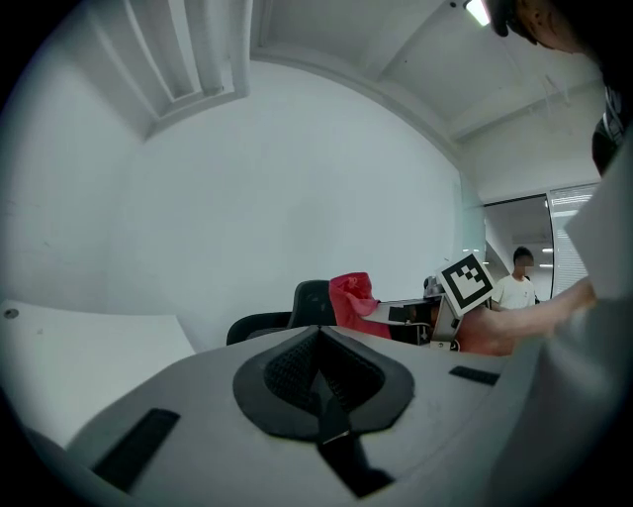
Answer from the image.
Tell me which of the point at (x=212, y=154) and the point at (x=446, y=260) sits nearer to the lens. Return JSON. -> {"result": "point at (x=212, y=154)"}
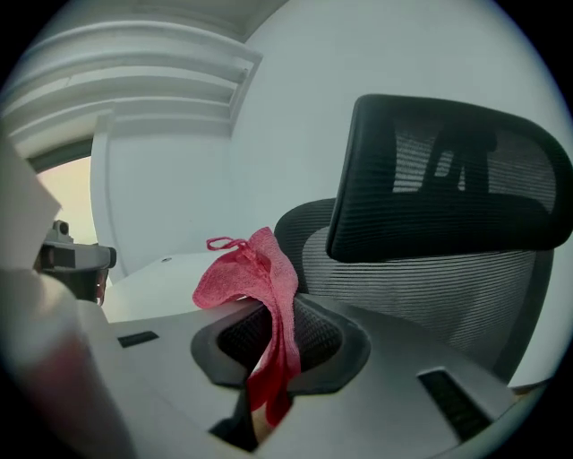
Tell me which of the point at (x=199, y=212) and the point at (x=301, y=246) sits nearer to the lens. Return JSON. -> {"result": "point at (x=301, y=246)"}
